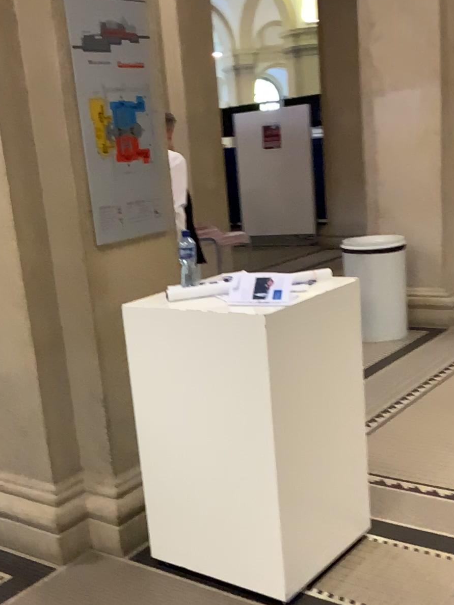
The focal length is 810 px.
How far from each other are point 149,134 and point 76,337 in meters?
0.85

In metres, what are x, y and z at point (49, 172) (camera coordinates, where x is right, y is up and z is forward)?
(-0.64, 0.47, 2.97)

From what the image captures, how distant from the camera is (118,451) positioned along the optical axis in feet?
10.3

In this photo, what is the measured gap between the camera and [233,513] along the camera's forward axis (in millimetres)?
2675

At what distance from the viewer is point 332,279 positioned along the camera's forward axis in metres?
2.80

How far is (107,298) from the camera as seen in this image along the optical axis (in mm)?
3058

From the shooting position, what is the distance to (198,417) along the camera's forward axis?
8.77ft

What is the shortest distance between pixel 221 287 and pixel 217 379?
1.27ft

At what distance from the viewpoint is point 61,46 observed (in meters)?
2.89

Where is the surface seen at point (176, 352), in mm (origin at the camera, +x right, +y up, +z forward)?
(-168, -165, 2674)

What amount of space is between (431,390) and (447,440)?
0.76m

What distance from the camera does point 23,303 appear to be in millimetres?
2988

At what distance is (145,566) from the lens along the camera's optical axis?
297cm

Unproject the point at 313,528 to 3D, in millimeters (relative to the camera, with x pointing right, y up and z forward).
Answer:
(296, -772, 2754)

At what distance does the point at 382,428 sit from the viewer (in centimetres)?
416
